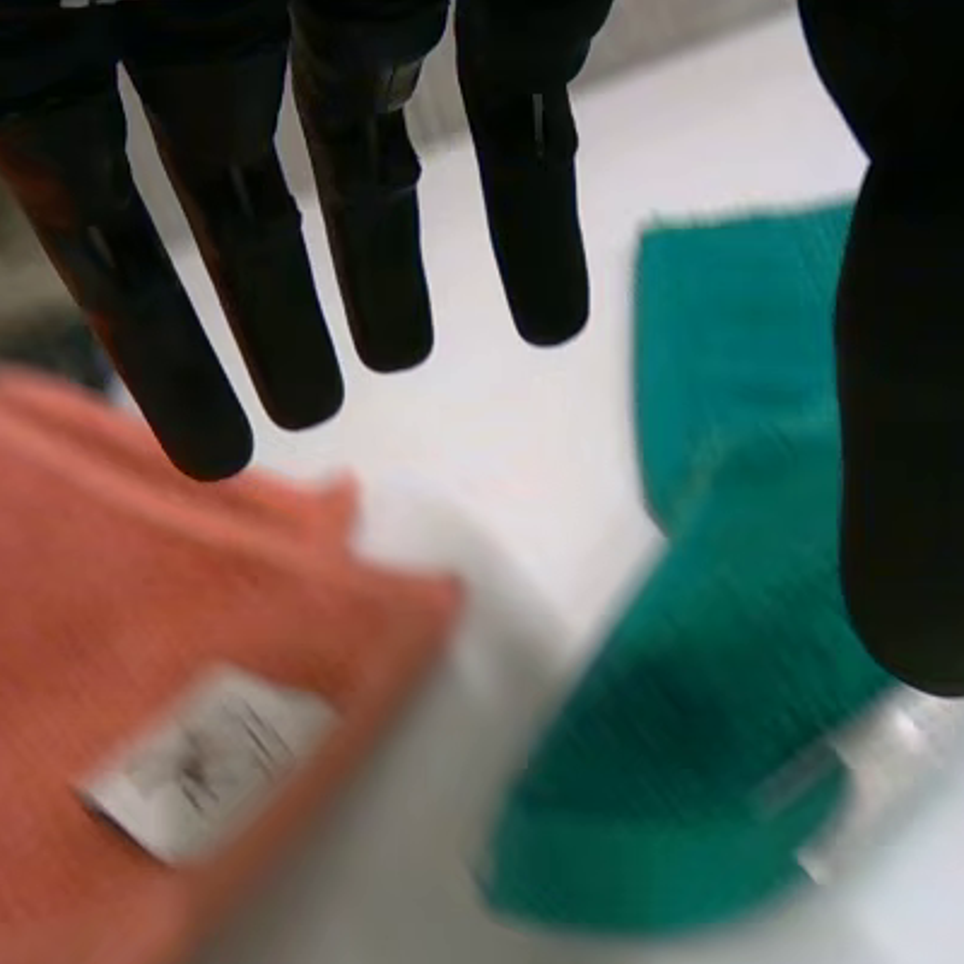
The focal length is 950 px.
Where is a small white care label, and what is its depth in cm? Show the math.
Position in the image: (194, 782)
Endpoints: (131, 836), (291, 689)
Size in the image = sqrt((291 - 131)**2 + (836 - 689)**2) = 217 px
Physical size ~ 5.0 cm
Distance from the camera = focal length * physical size / size in the image = 950 * 5.0 / 217 = 21.9 cm
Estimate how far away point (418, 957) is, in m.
0.171
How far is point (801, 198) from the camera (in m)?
0.427
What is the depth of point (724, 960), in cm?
15.9
